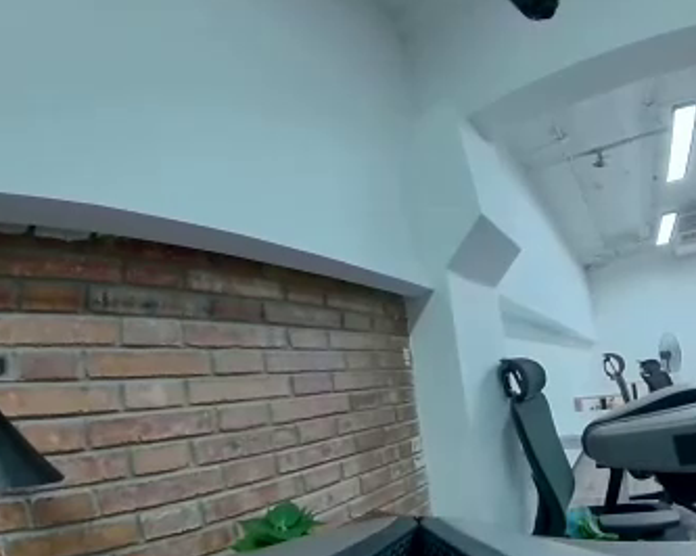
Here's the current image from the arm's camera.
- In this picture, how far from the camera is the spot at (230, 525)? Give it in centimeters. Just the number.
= 52.5
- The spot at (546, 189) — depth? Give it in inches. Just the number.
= 127.6
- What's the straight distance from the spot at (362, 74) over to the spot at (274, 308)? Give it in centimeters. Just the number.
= 95.3
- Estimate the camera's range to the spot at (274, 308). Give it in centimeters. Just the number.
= 80.0
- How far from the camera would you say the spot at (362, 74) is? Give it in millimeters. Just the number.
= 1175
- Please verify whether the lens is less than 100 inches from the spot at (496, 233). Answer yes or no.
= yes
